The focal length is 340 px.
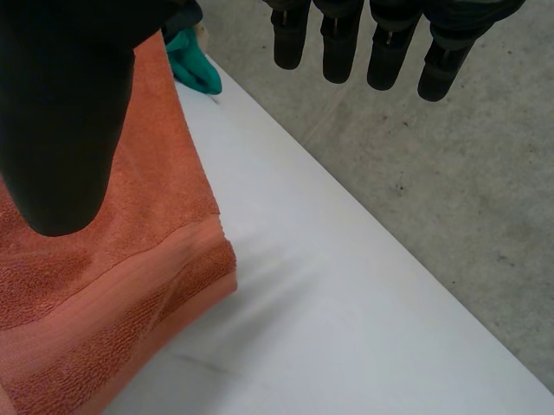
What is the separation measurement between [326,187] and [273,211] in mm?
216

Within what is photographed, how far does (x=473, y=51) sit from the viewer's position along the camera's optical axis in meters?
0.547

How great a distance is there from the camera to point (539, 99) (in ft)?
1.684

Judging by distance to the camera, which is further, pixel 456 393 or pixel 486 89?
pixel 486 89

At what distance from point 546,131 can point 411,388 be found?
0.439 meters

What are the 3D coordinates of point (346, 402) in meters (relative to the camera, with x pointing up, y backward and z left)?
(-0.171, -0.291, -0.063)

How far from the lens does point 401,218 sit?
65.0 centimetres

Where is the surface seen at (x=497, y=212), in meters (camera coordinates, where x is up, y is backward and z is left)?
(-0.013, -0.566, -0.373)

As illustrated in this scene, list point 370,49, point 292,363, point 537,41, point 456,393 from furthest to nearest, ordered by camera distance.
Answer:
point 370,49 > point 537,41 > point 456,393 > point 292,363

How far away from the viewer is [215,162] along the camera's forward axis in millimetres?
454

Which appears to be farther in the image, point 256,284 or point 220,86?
point 220,86

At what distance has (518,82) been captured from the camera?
523mm

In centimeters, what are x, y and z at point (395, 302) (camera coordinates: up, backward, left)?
(-13.4, -46.7, -16.6)

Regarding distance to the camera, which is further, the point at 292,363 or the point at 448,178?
the point at 448,178

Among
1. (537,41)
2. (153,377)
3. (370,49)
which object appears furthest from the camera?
(370,49)

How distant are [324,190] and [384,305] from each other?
23.7 centimetres

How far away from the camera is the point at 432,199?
2.021 ft

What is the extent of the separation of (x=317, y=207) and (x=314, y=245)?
0.339ft

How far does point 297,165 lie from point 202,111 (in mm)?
194

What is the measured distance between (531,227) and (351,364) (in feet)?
1.381

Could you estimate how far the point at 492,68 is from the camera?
1.762 feet

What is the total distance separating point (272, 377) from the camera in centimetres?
26.7

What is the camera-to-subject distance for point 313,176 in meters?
0.636
